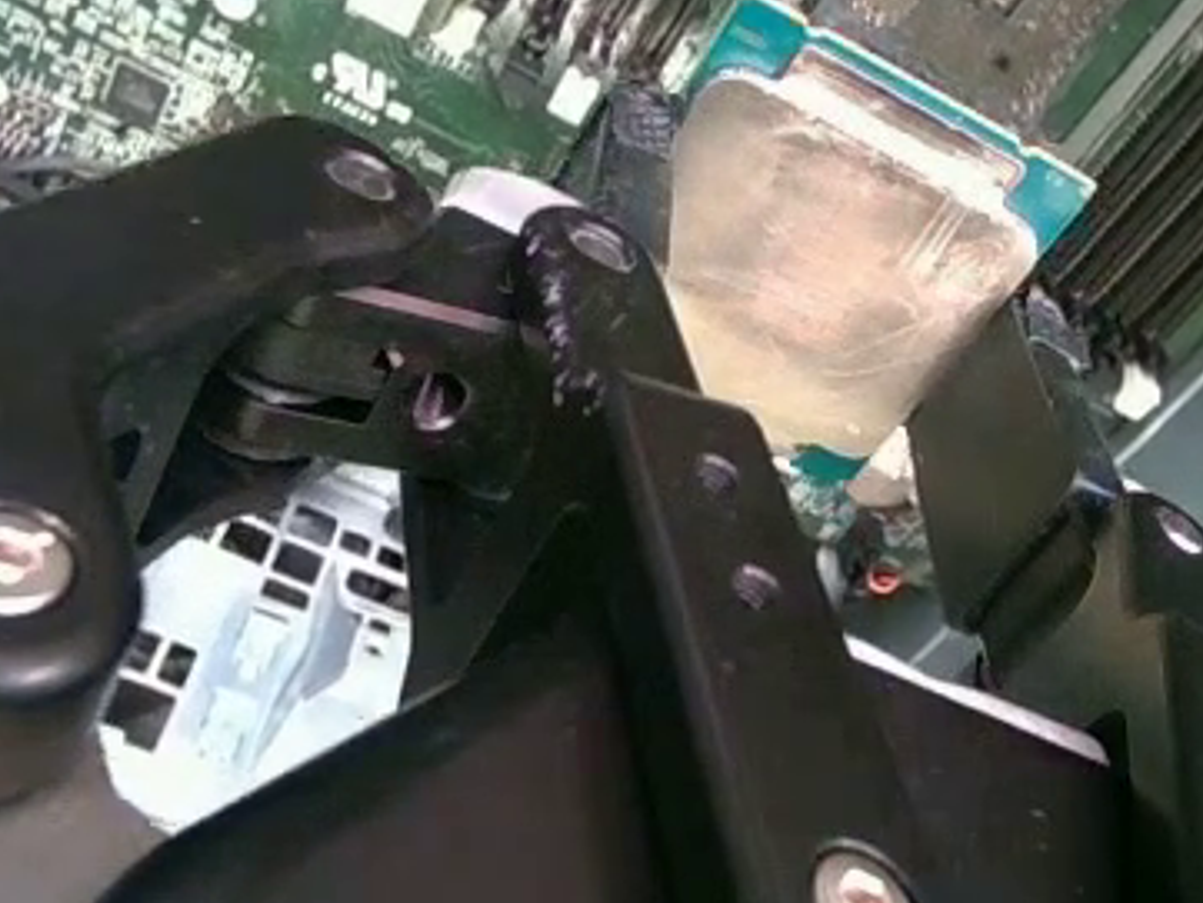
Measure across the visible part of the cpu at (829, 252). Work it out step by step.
Real size: about 3.9 cm
Endpoints: (672, 158), (966, 334)
Size in the image = sqrt((966 - 672)^2 + (334 - 158)^2) = 343 px
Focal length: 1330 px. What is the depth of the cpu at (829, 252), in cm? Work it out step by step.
Distance from the camera = focal length * real size / size in the image = 1330 * 3.9 / 343 = 15.1 cm
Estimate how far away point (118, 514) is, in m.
0.07
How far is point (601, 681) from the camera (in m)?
0.08
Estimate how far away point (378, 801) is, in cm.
6.3
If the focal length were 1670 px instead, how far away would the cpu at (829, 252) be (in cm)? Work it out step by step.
Distance from the camera = focal length * real size / size in the image = 1670 * 3.9 / 343 = 19.0 cm
